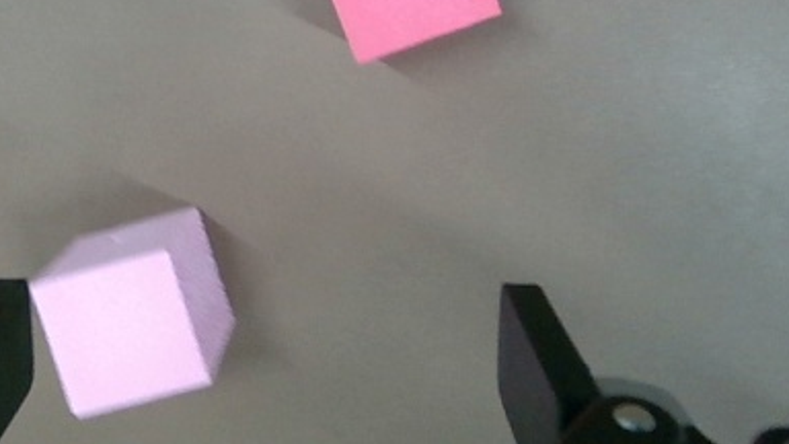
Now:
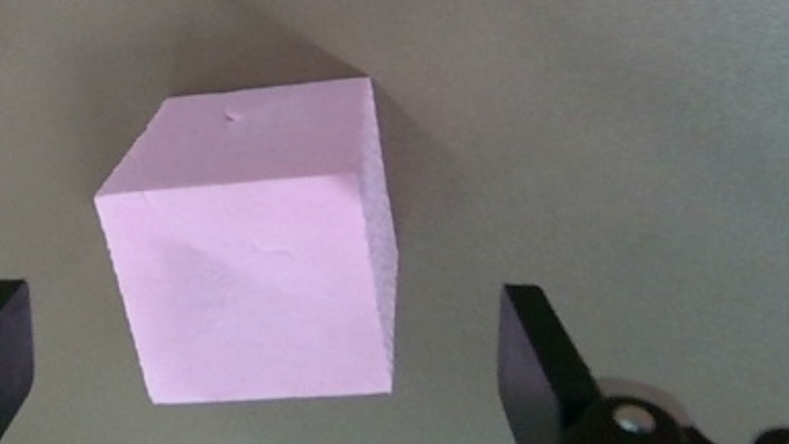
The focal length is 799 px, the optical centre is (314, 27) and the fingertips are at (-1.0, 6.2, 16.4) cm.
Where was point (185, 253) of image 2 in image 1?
[85, 315]
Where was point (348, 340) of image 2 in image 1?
[177, 351]
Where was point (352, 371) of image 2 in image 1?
[182, 371]
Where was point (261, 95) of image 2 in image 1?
[131, 225]
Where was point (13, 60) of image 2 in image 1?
out of view
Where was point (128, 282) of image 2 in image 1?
[54, 338]
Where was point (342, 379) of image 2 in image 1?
[178, 378]
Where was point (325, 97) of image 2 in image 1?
[169, 221]
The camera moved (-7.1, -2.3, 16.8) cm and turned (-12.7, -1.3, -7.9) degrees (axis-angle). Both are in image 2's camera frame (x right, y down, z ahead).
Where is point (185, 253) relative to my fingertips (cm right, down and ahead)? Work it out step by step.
In image 1: (85, 315)
Lens distortion: small
With the camera's turn undone = (85, 315) rotated by (12.7, 1.3, 7.9) degrees = (91, 96)
Disparity in y = 96 - 253 = -157 px
Pixels from centre = 96 - 27 = 69 px
Depth = (focal length * move down - pixels from centre * move ahead) / disparity = (799 * (-2.3) - 69 * 16.8) / (-157) = (-1837.7 - 1159.2) / (-157) = -2996.9 / (-157) = 19.1 cm
Right of the camera = (x - centre x) * depth / focal length = (185 - 314) * 19.1 / 799 = -3.1 cm
Down from the camera = (y - centre y) * depth / focal length = (253 - 27) * 19.1 / 799 = 5.4 cm
From the fingertips = (right, down, depth) - fingertips = (-3.1, 5.4, 19.1) - (-1.0, 6.2, 16.4) = (-2.1, -0.8, 2.7) cm
Between the fingers? no
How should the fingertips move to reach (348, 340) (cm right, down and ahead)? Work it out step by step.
In image 1: (177, 351)
Lens distortion: small
With the camera's turn undone = (177, 351) rotated by (12.7, 1.3, 7.9) degrees = (174, 140)
Disparity in y = 140 - 340 = -200 px
Pixels from centre = 140 - 27 = 113 px
Depth = (focal length * move down - pixels from centre * move ahead) / disparity = (799 * (-2.3) - 113 * 16.8) / (-200) = (-1837.7 - 1898.4) / (-200) = -3736.1 / (-200) = 18.7 cm
Right of the camera = (x - centre x) * depth / focal length = (348 - 314) * 18.7 / 799 = 0.8 cm
Down from the camera = (y - centre y) * depth / focal length = (340 - 27) * 18.7 / 799 = 7.3 cm
From the fingertips = (right, down, depth) - fingertips = (0.8, 7.3, 18.7) - (-1.0, 6.2, 16.4) = (1.8, 1.1, 2.3) cm
Between the fingers? no
